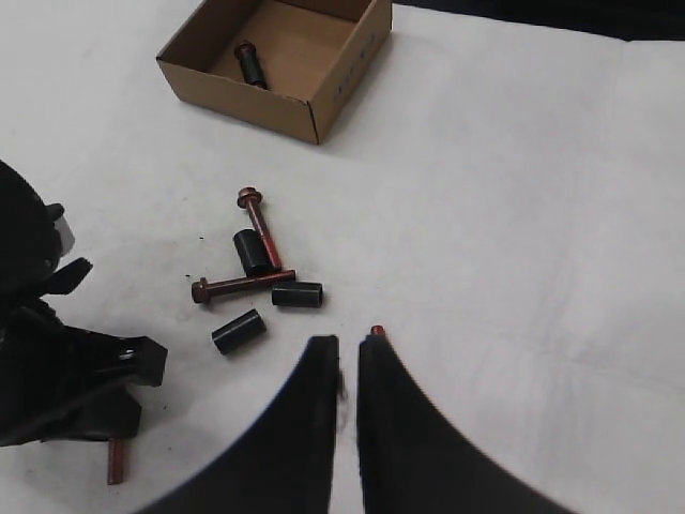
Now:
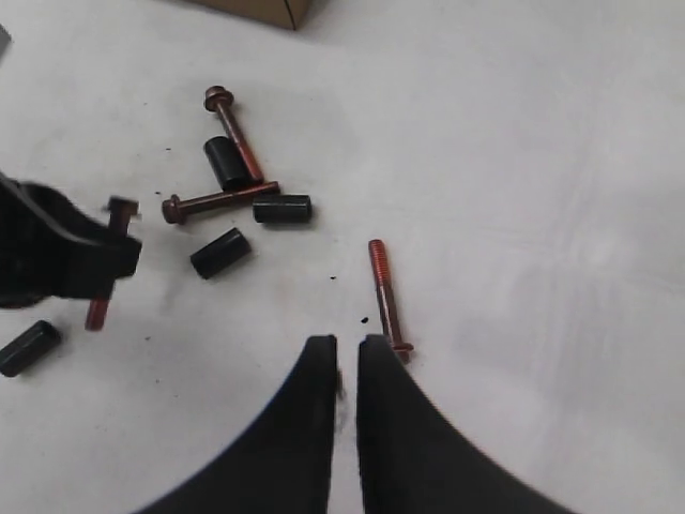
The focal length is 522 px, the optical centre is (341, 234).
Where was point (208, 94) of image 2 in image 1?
[241, 194]
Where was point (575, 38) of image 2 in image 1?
[552, 164]
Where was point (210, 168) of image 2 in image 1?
[237, 256]
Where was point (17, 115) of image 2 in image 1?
[72, 202]
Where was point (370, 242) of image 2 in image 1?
[373, 327]
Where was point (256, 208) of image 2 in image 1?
[274, 292]
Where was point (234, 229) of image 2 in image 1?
[253, 311]
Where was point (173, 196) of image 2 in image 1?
[202, 279]
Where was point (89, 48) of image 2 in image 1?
[141, 150]
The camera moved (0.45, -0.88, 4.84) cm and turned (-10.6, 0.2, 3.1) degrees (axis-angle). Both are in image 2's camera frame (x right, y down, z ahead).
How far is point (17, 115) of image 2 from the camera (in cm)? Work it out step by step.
Same point in image 1: (72, 202)
Lens distortion: small
Corrected for the turn = (72, 202) rotated by (10.6, -0.2, -3.1) degrees = (58, 118)
Parallax in x = 58 - 17 = 41 px
Pixels from centre = 58 - 341 = -283 px
Depth = (focal length × move right - pixels from centre × move ahead) / parallax = (522 × 0.45 - (-283) × 4.84) / 41 = (234.9 - (-1369.72)) / 41 = 1604.62 / 41 = 39.1 cm
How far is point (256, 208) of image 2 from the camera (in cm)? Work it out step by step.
Same point in image 1: (274, 292)
Lens distortion: small
Corrected for the turn = (274, 292) rotated by (10.6, -0.2, -3.1) degrees = (273, 199)
Parallax in x = 273 - 256 = 17 px
Pixels from centre = 273 - 341 = -68 px
Depth = (focal length × move right - pixels from centre × move ahead) / parallax = (522 × 0.45 - (-68) × 4.84) / 17 = (234.9 - (-329.12)) / 17 = 564.02 / 17 = 33.2 cm
